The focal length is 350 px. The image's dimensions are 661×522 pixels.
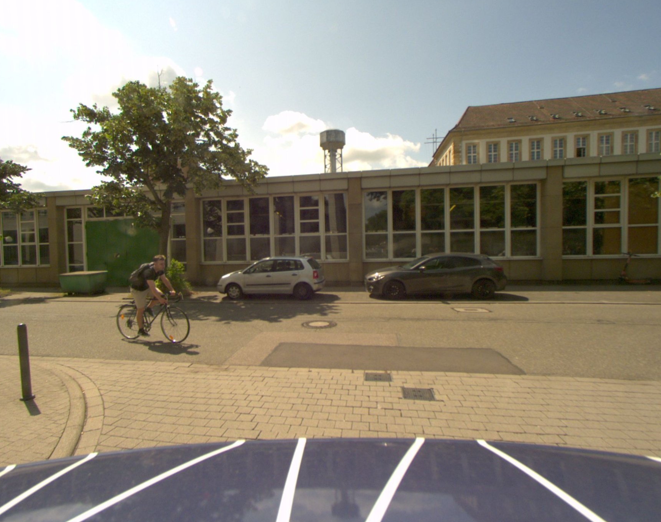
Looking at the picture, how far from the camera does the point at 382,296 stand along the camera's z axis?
11.7 meters

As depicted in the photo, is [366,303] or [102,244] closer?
[366,303]

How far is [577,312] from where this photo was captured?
10.4 m

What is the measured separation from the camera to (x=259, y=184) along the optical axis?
15.3 metres

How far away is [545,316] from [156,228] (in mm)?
13166

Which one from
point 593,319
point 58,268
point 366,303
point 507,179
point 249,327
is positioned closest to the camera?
point 249,327

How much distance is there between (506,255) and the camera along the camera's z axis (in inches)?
587

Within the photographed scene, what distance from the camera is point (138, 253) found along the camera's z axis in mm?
16699

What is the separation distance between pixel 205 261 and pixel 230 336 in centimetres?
1016

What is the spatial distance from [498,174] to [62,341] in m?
15.1

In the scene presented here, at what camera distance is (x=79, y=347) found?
659 centimetres

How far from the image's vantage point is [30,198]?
1473 cm

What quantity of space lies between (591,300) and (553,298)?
1054 mm

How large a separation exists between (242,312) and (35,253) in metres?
14.7

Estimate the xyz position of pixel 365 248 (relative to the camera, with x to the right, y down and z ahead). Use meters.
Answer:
(1.46, -0.55, 15.55)

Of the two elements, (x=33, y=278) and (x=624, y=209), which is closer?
(x=624, y=209)

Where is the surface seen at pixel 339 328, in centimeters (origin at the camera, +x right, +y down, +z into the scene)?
(19, 163, 849)

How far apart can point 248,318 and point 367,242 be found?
754 cm

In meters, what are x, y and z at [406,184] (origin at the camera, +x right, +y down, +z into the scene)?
(3.08, -3.16, 14.73)

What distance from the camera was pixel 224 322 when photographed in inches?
347

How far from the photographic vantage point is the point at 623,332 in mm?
8020

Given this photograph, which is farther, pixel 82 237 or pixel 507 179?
pixel 82 237

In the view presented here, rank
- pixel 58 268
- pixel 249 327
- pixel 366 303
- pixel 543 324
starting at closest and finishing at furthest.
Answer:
1. pixel 249 327
2. pixel 543 324
3. pixel 366 303
4. pixel 58 268
